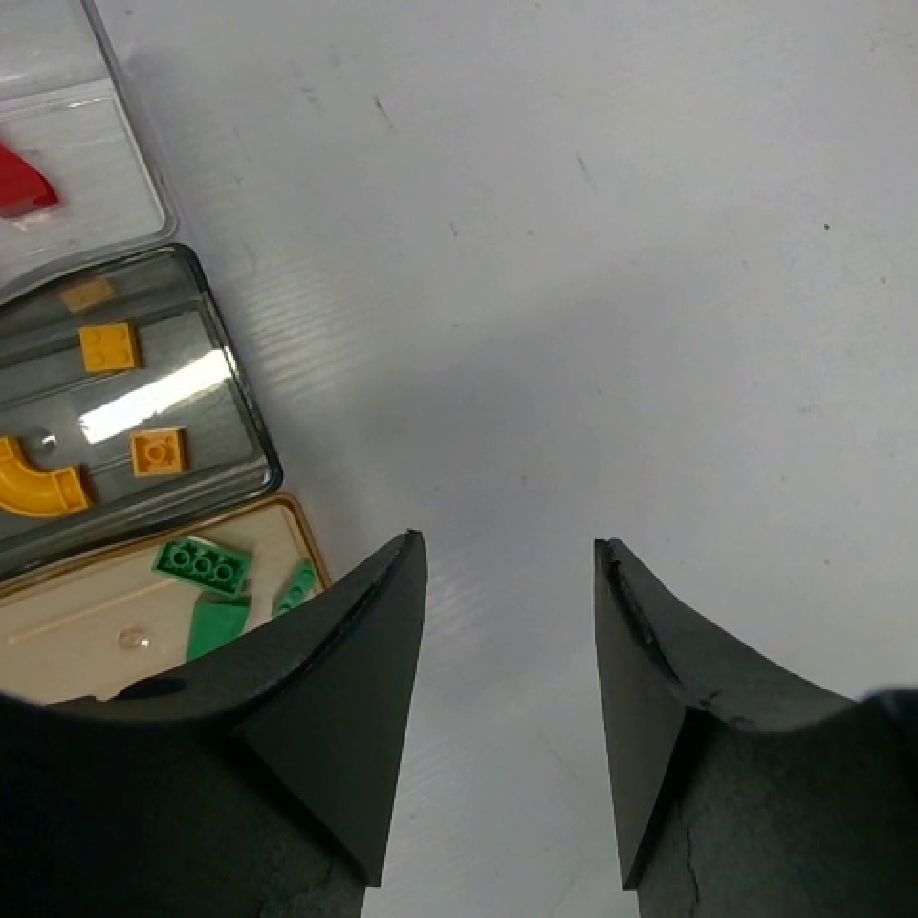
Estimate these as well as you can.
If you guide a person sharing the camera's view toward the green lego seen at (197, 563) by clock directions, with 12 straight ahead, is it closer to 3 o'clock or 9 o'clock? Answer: 9 o'clock.
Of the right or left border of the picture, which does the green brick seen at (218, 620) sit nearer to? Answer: Left.
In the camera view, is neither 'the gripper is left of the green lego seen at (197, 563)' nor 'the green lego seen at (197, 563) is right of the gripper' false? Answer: No.
